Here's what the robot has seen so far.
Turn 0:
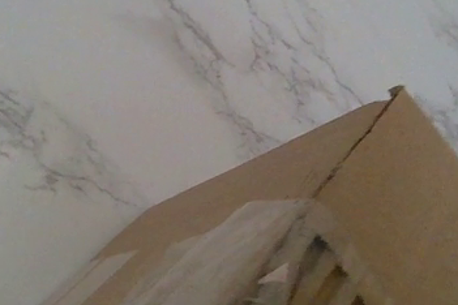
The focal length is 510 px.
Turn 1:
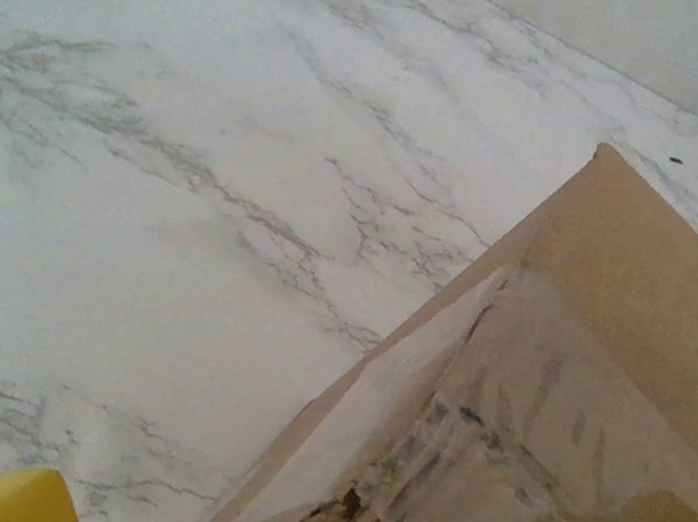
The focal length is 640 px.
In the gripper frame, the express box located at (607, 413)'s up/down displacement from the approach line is 1.5 cm up.
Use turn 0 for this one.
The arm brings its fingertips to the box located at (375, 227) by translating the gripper 3.3 cm to the right, 0.4 cm up and 1.0 cm forward.
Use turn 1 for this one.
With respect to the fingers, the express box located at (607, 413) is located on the right.
